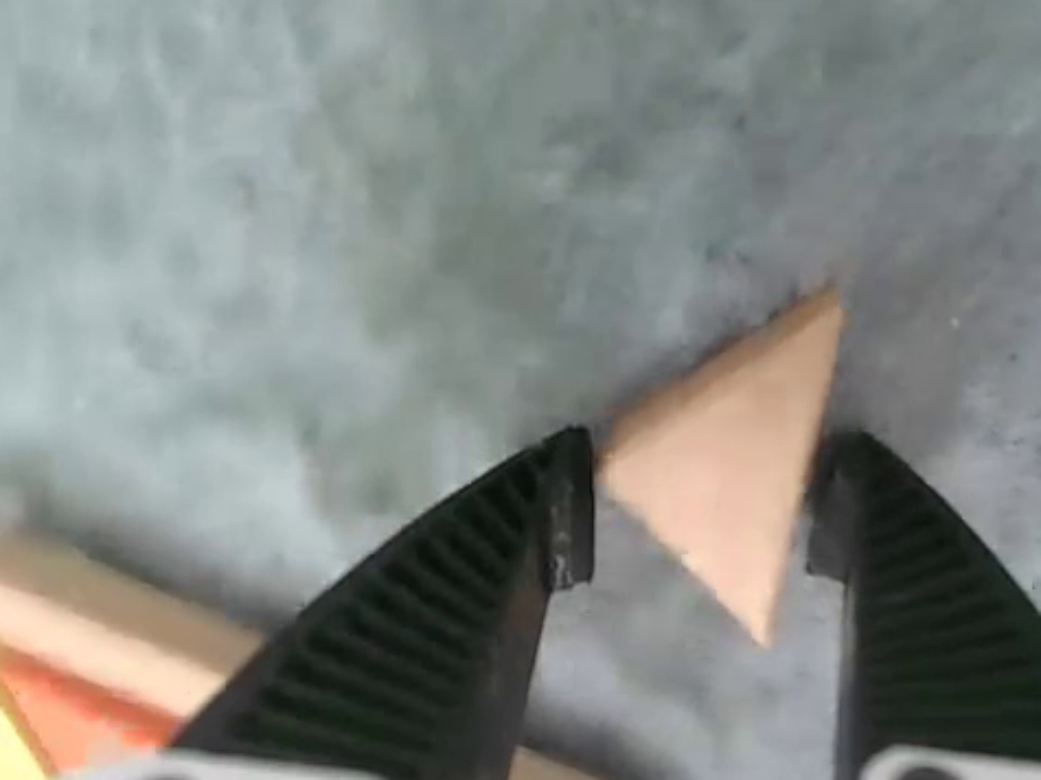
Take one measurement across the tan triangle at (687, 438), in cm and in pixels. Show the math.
Actual span: about 2.3 cm
Opposite edges: (617, 422), (809, 468)
Span in the image = sqrt((809 - 617)^2 + (468 - 422)^2) = 197 px
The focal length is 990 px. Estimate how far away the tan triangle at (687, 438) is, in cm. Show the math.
Distance = focal length * actual span / span in the image = 990 * 2.3 / 197 = 11.6 cm
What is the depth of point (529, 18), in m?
0.104
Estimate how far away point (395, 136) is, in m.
0.110
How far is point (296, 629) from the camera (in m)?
0.091
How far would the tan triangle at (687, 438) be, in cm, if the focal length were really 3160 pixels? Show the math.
Distance = focal length * actual span / span in the image = 3160 * 2.3 / 197 = 36.9 cm
